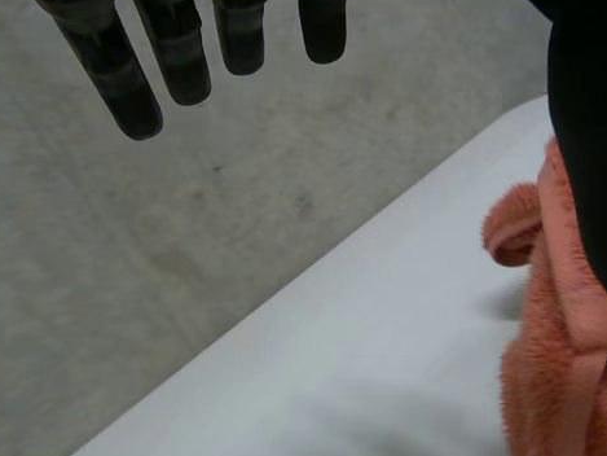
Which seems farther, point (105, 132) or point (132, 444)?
point (105, 132)

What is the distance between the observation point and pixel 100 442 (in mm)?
508

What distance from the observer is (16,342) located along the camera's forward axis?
1.700 feet

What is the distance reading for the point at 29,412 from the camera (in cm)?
51.6

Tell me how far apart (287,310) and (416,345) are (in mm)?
246

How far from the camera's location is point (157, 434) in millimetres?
435

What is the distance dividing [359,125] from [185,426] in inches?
18.51

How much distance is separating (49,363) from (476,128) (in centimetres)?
68.9

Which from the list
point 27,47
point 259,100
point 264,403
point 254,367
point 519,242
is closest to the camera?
point 519,242

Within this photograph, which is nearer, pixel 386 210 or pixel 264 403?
pixel 264 403

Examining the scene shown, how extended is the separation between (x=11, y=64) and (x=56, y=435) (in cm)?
38.2

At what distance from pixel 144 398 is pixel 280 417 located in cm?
28.7

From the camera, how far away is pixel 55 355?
1.744ft

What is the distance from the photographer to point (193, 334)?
595mm

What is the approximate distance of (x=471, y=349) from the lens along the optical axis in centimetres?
27.5

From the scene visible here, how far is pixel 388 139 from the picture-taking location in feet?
2.441

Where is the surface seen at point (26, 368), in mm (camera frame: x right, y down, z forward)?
(-276, 141, 520)

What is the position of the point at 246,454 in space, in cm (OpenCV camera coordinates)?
(-3.5, 14.1, 31.5)

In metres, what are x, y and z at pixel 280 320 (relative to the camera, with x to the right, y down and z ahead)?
(-0.023, 0.096, 0.525)

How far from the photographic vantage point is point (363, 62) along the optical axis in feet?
2.411

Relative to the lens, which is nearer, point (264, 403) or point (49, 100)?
point (264, 403)

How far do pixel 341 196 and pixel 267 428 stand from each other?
416 mm

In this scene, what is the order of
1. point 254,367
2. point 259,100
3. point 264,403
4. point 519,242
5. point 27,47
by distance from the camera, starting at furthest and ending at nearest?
point 259,100, point 27,47, point 254,367, point 264,403, point 519,242
